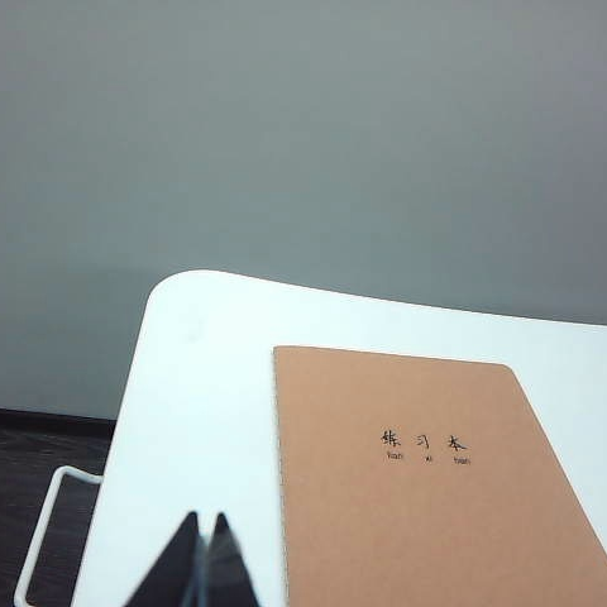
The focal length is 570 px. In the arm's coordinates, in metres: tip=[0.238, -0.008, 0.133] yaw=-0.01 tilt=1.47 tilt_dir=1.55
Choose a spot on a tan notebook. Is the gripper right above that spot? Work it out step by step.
Tan notebook: at (426, 487)
Where the gripper would land: below the image
Error right in the image: about 0.121 m
Error up in the image: about 0.162 m
Image right, in the arm's axes = (cos(yaw), sin(yaw)) = (cos(-0.01), sin(-0.01)) = (1.000, -0.010)
Image up, in the arm's axes = (-sin(yaw), cos(yaw)) = (0.010, 1.000)
Move = error right * image right + error up * image up = 0.121 * (1.000, -0.010) + 0.162 * (0.010, 1.000) = (0.123, 0.161) m
Goal = tip + move = (0.238, -0.008) + (0.123, 0.161) = (0.361, 0.153) m
Length of the move = sqrt(0.123^2 + 0.161^2) = 0.203 m
Lined up (within 0.02 m)? 0.203 >= 0.02, so no
